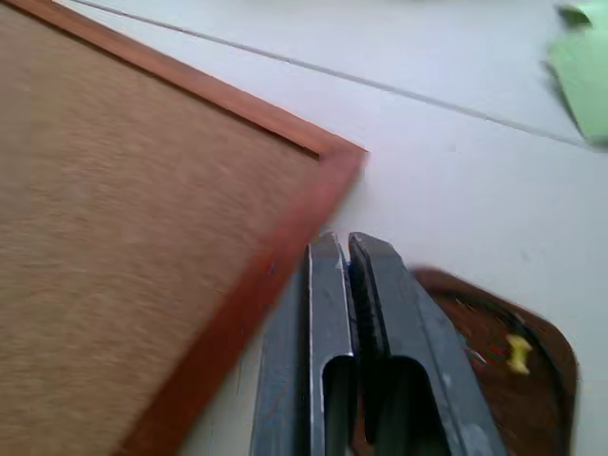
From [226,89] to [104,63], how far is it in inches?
3.34

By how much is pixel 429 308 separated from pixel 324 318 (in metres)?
0.02

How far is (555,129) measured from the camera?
24.4 cm

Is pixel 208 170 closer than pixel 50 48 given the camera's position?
Yes

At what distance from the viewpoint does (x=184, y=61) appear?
0.26 metres

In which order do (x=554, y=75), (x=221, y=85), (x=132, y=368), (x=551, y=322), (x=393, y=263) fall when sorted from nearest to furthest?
(x=393, y=263)
(x=132, y=368)
(x=551, y=322)
(x=221, y=85)
(x=554, y=75)

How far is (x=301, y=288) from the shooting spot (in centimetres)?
7.3

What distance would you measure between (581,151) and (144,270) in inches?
10.47

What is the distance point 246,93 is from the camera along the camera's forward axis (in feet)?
0.75

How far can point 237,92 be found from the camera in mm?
228

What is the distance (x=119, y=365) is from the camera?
14.4cm

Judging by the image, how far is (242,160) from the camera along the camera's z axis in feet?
0.67

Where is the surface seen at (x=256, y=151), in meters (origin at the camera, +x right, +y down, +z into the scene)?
(-0.024, -0.043, 0.207)

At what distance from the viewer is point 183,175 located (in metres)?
0.20

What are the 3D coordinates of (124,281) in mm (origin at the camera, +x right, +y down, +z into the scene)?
(-76, 23, 163)

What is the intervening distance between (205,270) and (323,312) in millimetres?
112

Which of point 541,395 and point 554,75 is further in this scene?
point 554,75

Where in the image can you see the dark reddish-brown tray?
(532,389)
